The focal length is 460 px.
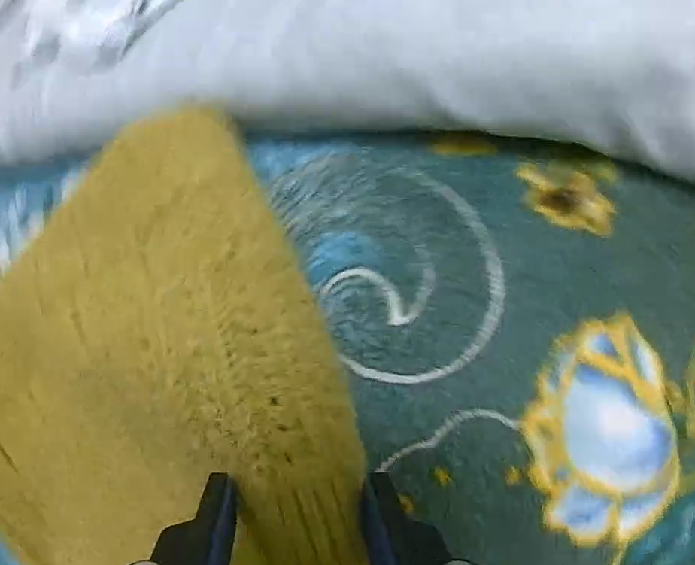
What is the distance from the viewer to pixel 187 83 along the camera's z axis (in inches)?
8.49

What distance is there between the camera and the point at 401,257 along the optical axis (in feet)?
0.66

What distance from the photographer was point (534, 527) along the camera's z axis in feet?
0.50

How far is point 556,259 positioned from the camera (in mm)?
179

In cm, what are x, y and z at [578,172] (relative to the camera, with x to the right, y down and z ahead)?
(10.3, -5.2, 18.4)

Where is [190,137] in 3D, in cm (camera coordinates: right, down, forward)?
(-6.6, -6.6, 18.7)

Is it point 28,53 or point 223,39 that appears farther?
point 28,53

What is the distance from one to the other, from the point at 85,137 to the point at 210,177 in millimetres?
137

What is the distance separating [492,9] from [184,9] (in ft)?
0.60

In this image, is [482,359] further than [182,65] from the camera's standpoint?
No

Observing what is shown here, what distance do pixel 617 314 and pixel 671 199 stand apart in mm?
62

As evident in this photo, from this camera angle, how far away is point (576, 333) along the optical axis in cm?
16.9

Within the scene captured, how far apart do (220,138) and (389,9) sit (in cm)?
9.5

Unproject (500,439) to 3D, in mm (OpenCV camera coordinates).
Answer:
(62, 59, 167)

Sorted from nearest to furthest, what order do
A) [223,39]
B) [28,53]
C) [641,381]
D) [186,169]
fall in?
[641,381], [186,169], [223,39], [28,53]

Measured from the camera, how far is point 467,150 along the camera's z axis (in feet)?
0.67

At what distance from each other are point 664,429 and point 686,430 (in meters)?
0.01

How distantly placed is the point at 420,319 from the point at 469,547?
96 mm

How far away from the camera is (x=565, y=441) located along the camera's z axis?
15.9 centimetres

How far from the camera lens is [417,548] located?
0.08 m

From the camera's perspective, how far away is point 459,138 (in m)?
0.20

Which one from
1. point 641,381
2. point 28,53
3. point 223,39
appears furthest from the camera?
point 28,53

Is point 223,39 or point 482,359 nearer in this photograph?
point 482,359
